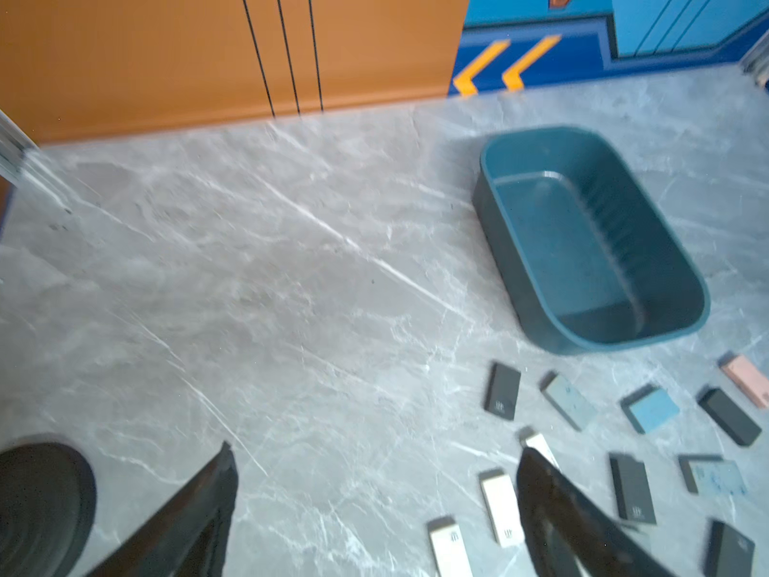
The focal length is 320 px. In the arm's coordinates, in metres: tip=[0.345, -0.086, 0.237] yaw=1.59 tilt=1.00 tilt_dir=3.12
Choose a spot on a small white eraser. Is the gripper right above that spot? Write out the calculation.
Small white eraser: at (496, 482)
Spot straight below the gripper: (367, 478)
Error right in the picture ≈ 0.109 m
Error up in the picture ≈ -0.004 m
Picture right, in the arm's axes = (cos(yaw), sin(yaw)) = (cos(1.59), sin(1.59)) = (-0.019, 1.000)
Picture up, in the arm's axes = (-sin(yaw), cos(yaw)) = (-1.000, -0.019)
Move = error right × picture right + error up × picture up = 0.109 × (-0.019, 1.000) + (-0.004) × (-1.000, -0.019) = (0.002, 0.109) m
New position = tip + move = (0.345, -0.086) + (0.002, 0.109) = (0.347, 0.023) m
Distance to move = √(0.002² + 0.109²) = 0.109 m
Lined up (within 0.02 m)? 0.109 ≥ 0.02, so no
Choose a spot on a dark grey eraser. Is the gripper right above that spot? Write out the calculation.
Dark grey eraser: at (721, 407)
Spot straight below the gripper: (367, 478)
Error right in the picture ≈ 0.337 m
Error up in the picture ≈ 0.053 m
Picture right, in the arm's axes = (cos(yaw), sin(yaw)) = (cos(1.59), sin(1.59)) = (-0.019, 1.000)
Picture up, in the arm's axes = (-sin(yaw), cos(yaw)) = (-1.000, -0.019)
Move = error right × picture right + error up × picture up = 0.337 × (-0.019, 1.000) + 0.053 × (-1.000, -0.019) = (-0.059, 0.336) m
New position = tip + move = (0.345, -0.086) + (-0.059, 0.336) = (0.286, 0.250) m
Distance to move = √((-0.059)² + 0.336²) = 0.341 m
Lined up (within 0.02 m)? 0.341 ≥ 0.02, so no
